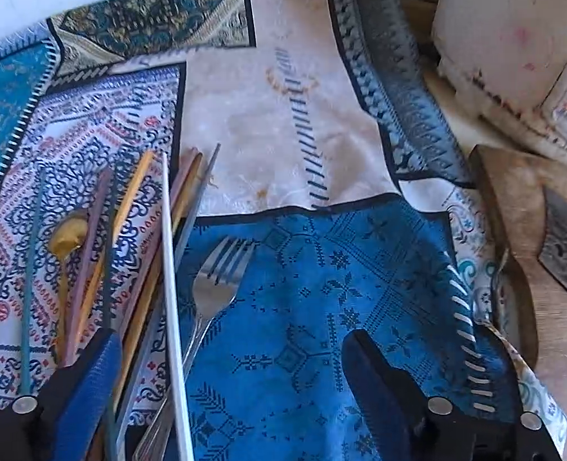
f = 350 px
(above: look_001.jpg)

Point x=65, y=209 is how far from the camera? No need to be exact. Approximately 230 millimeters
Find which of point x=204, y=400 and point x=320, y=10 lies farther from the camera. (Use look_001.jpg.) Point x=320, y=10
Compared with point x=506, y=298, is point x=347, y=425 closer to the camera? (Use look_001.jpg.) Yes
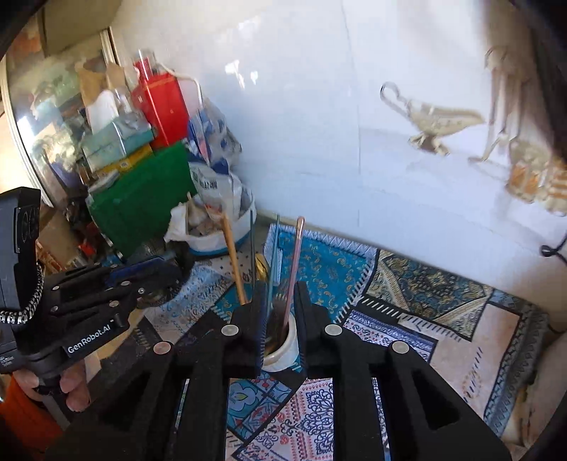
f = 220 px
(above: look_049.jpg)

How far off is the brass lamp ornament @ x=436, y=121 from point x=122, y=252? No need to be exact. Approximately 653 millimeters
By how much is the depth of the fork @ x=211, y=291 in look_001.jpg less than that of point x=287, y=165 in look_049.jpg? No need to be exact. 200 millimeters
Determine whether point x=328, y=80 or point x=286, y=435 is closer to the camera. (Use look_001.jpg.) Point x=286, y=435
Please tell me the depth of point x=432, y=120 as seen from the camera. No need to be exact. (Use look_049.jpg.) Approximately 182 millimeters
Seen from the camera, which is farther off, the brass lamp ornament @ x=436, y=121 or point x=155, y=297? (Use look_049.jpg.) Point x=155, y=297
